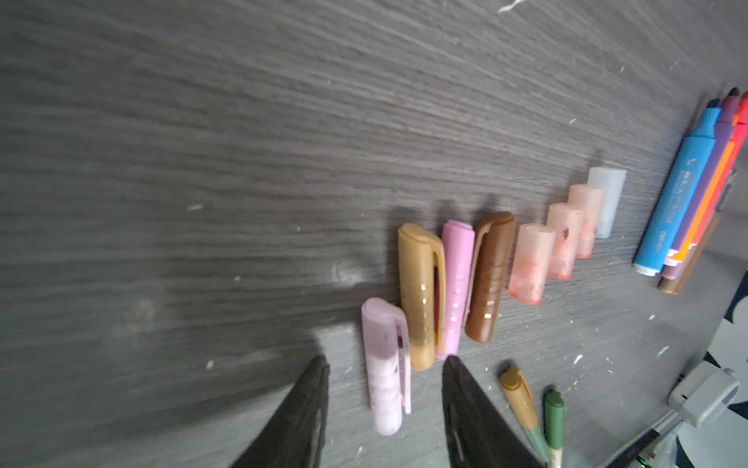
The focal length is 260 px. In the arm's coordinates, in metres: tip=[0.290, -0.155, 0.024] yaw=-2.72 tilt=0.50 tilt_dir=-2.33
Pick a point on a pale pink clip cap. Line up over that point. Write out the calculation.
Pale pink clip cap: pixel (383, 317)
Spot straight below the gripper: (375, 365)
Error right in the image ≈ 0.002 m
Error up in the image ≈ 0.020 m
Image right, in the arm's axes = (cos(yaw), sin(yaw)) = (cos(-2.72), sin(-2.72)) = (-0.912, -0.409)
Image up, in the arm's axes = (-sin(yaw), cos(yaw)) = (0.409, -0.912)
Move = error right · image right + error up · image up = 0.002 · (-0.912, -0.409) + 0.020 · (0.409, -0.912) = (0.006, -0.019) m
Goal = tip + move = (0.290, -0.155) + (0.006, -0.019) = (0.296, -0.174) m
Length of the move = √(0.006² + (-0.019)²) = 0.01992 m
Lined up before the move (within 0.02 m)? 0.01992 < 0.02, so yes
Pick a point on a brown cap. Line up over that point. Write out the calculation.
Brown cap: pixel (494, 231)
Spot straight below the gripper: (375, 365)
Error right in the image ≈ 0.055 m
Error up in the image ≈ 0.042 m
Image right, in the arm's axes = (cos(yaw), sin(yaw)) = (cos(-2.72), sin(-2.72)) = (-0.912, -0.409)
Image up, in the arm's axes = (-sin(yaw), cos(yaw)) = (0.409, -0.912)
Move = error right · image right + error up · image up = 0.055 · (-0.912, -0.409) + 0.042 · (0.409, -0.912) = (-0.033, -0.061) m
Goal = tip + move = (0.290, -0.155) + (-0.033, -0.061) = (0.257, -0.216) m
Length of the move = √((-0.033)² + (-0.061)²) = 0.069 m
Lined up before the move (within 0.02 m)? 0.069 ≥ 0.02, so no
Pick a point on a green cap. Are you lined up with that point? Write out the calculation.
Green cap: pixel (554, 402)
Spot straight below the gripper: (375, 365)
Error right in the image ≈ 0.149 m
Error up in the image ≈ -0.098 m
Image right, in the arm's axes = (cos(yaw), sin(yaw)) = (cos(-2.72), sin(-2.72)) = (-0.912, -0.409)
Image up, in the arm's axes = (-sin(yaw), cos(yaw)) = (0.409, -0.912)
Move = error right · image right + error up · image up = 0.149 · (-0.912, -0.409) + (-0.098) · (0.409, -0.912) = (-0.176, 0.028) m
Goal = tip + move = (0.290, -0.155) + (-0.176, 0.028) = (0.114, -0.127) m
Length of the move = √((-0.176)² + 0.028²) = 0.178 m
Lined up (within 0.02 m)? 0.178 ≥ 0.02, so no
